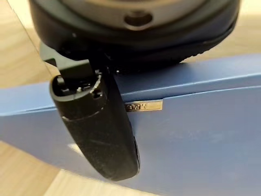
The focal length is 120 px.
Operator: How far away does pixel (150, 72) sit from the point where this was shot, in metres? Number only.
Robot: 0.092
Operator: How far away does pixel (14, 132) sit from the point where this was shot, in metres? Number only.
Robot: 0.116
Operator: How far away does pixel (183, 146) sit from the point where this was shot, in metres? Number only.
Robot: 0.121
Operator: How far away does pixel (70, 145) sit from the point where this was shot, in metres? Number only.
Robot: 0.127
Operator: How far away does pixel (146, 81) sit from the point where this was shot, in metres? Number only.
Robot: 0.088
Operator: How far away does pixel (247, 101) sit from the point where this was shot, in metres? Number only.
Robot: 0.086
